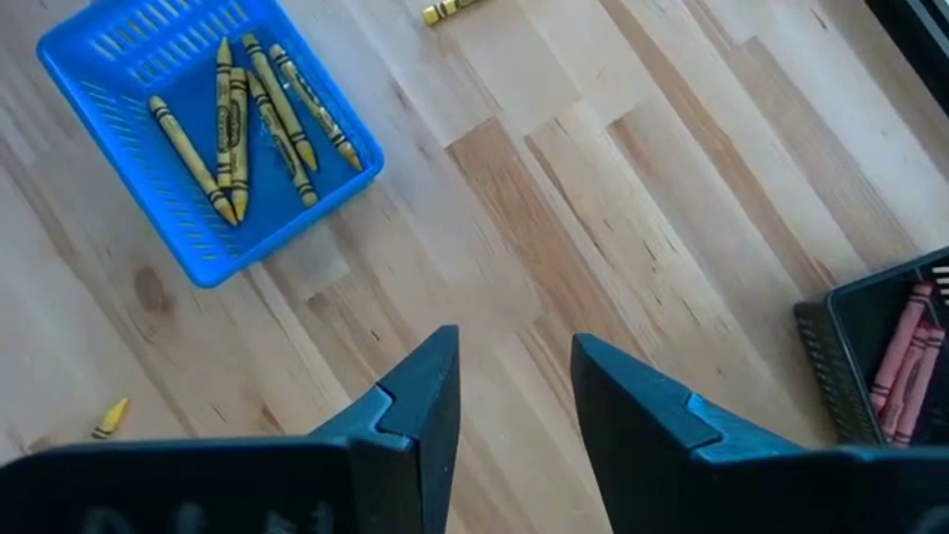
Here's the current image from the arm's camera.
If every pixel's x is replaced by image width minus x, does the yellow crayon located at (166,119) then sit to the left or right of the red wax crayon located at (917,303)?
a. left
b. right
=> b. right
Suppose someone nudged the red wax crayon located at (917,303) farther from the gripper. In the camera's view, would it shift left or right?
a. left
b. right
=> b. right
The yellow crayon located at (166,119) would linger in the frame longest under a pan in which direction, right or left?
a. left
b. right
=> a. left
